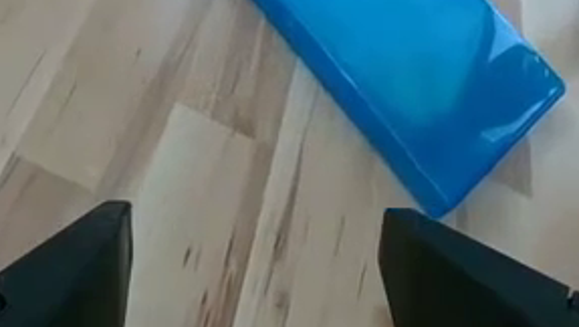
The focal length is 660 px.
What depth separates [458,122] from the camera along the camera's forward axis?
1.019ft

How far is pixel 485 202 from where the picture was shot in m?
0.311

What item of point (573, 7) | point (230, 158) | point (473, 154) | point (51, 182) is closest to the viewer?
point (51, 182)

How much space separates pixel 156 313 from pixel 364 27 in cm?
16.9

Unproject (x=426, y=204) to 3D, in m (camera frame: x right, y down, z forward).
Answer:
(0.057, 0.017, 0.287)

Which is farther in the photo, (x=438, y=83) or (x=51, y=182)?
(x=438, y=83)

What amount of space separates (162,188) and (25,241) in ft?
0.169

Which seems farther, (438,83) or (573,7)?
(573,7)

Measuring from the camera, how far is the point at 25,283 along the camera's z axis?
7.2 cm

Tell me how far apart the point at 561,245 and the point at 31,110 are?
0.247 meters

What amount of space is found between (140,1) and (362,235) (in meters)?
0.130

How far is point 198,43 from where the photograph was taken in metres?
0.267

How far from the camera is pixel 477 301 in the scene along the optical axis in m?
0.083

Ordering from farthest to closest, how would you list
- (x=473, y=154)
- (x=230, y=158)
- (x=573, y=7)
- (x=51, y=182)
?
1. (x=573, y=7)
2. (x=473, y=154)
3. (x=230, y=158)
4. (x=51, y=182)

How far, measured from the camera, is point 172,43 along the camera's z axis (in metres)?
0.259

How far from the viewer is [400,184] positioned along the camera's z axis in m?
0.289

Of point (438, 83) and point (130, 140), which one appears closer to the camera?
point (130, 140)

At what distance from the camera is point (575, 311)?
0.247 feet

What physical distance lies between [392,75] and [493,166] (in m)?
0.062

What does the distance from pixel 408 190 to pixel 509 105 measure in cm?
8.4

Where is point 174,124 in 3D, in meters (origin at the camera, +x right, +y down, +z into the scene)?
(-0.044, -0.015, 0.242)

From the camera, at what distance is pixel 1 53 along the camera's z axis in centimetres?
21.7

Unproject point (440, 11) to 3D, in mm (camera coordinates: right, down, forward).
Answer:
(77, -79, 345)
